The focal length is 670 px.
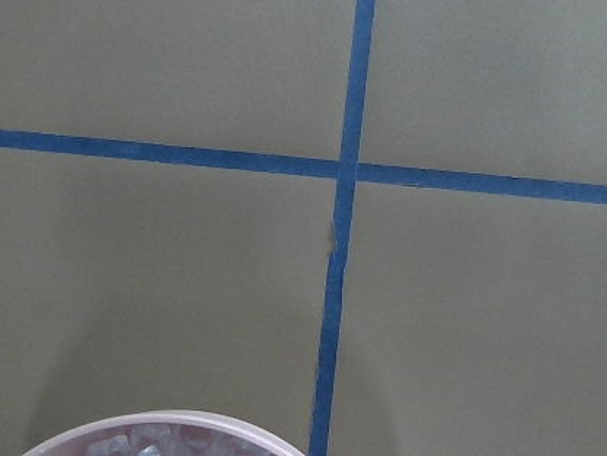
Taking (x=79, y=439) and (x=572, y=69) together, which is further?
(x=572, y=69)

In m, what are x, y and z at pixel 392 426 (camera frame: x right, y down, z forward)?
(0.049, 0.109, 0.369)

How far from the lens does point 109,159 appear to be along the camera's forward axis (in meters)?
0.379

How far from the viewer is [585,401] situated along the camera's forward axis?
36.5 cm

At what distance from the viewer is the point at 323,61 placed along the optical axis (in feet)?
1.230

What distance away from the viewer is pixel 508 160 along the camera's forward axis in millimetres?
369

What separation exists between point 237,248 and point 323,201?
54 millimetres

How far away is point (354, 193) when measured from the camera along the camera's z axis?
14.68 inches

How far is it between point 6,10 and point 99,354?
0.202 metres

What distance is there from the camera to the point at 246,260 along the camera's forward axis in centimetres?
37.5

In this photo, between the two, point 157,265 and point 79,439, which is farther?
point 157,265

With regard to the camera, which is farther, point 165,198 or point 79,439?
point 165,198

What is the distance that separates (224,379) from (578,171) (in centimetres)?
22.5

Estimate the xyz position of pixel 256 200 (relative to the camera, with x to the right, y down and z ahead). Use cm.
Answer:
(-2.6, -1.5, 37.5)

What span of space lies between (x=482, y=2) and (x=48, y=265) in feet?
0.927

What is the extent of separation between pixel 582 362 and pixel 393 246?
120mm

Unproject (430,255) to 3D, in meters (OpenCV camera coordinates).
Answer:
(0.070, 0.015, 0.370)

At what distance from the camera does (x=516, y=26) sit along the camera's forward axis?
0.370 metres

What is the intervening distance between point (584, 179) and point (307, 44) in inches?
6.64

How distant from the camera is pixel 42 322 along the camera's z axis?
1.245 feet

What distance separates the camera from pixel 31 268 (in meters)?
0.380
